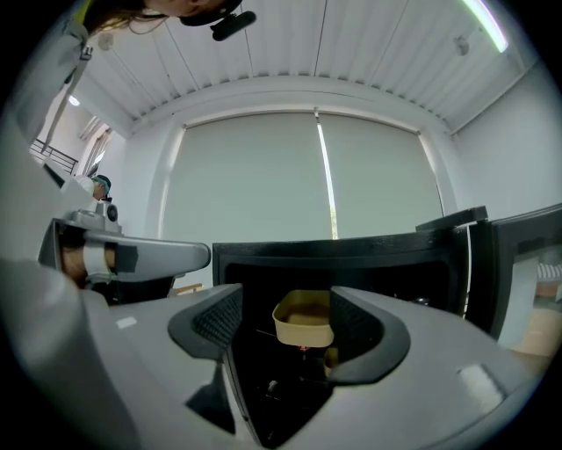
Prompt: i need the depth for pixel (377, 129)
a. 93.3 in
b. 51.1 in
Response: b

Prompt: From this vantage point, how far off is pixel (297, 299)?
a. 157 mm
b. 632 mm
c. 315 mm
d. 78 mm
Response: c

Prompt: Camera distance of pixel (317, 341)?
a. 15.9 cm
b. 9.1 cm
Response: a

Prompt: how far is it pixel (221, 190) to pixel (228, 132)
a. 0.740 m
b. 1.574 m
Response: a

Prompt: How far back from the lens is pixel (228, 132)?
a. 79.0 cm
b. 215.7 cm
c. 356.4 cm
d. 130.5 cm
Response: d

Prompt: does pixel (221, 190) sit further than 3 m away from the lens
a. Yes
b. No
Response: b

